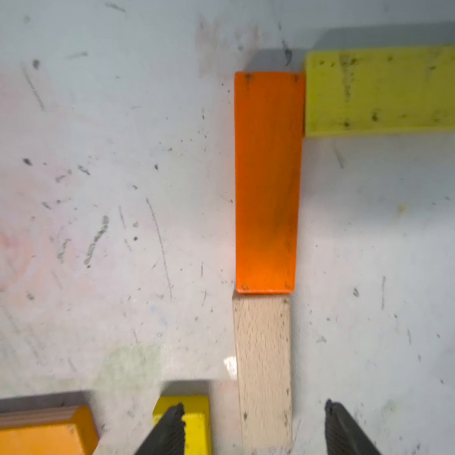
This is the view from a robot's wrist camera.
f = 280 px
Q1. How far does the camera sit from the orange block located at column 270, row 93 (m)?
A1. 0.114 meters

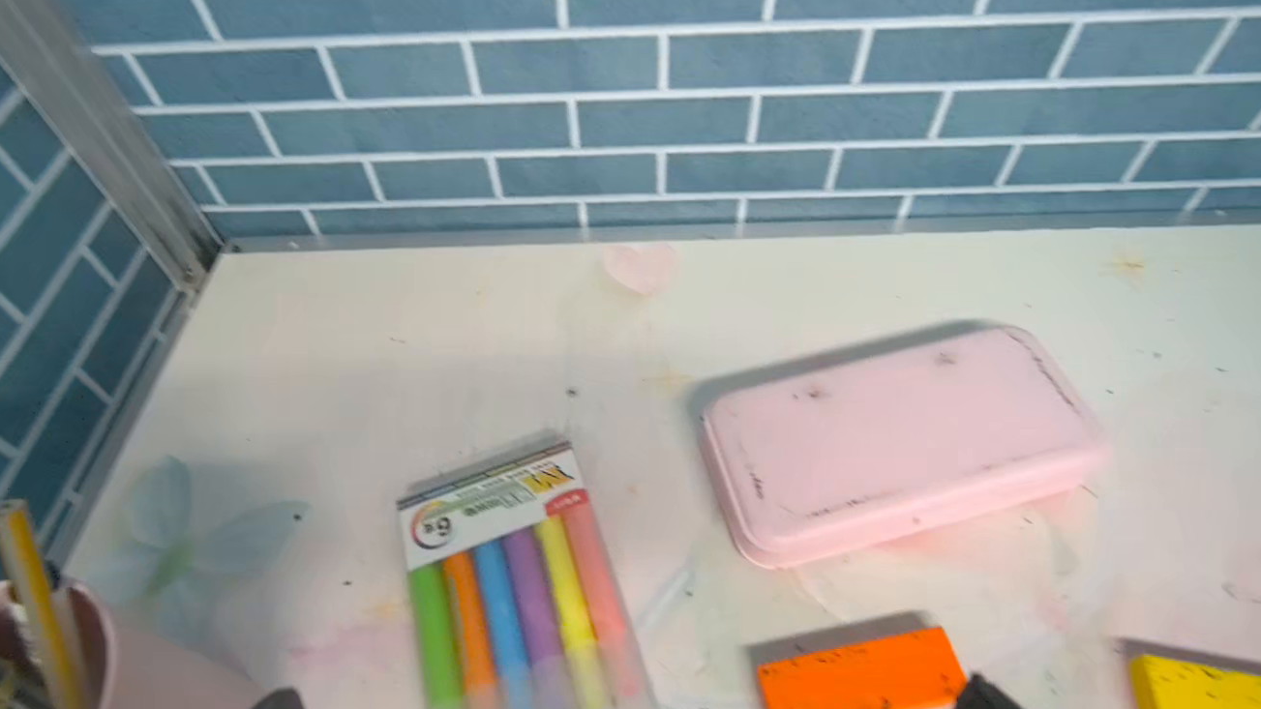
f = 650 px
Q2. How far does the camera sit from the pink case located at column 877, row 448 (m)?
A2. 0.337 meters

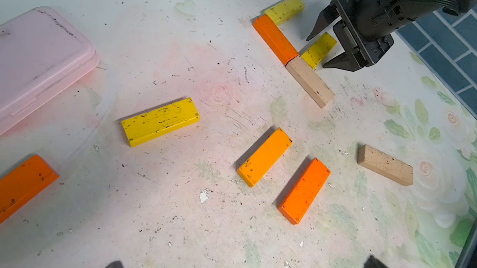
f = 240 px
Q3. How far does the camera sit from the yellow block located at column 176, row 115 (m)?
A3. 0.303 meters

